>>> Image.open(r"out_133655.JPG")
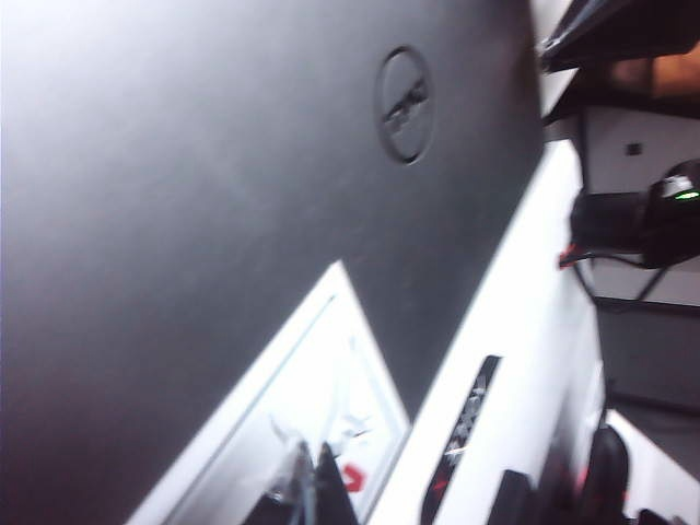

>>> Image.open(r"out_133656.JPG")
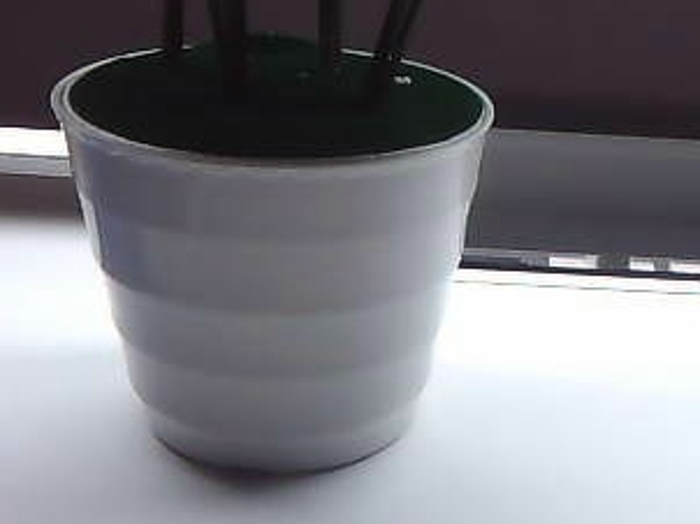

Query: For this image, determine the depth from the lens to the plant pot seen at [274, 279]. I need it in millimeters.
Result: 355 mm
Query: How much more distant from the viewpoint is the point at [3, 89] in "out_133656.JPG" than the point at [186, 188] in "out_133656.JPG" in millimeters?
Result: 361 mm
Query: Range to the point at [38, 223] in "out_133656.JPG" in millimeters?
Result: 633 mm
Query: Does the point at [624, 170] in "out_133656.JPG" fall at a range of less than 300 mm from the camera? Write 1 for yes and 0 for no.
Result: 0
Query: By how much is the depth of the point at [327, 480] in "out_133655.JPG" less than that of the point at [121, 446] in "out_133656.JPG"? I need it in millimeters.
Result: 343 mm
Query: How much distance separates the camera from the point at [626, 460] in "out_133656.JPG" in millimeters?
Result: 415 mm
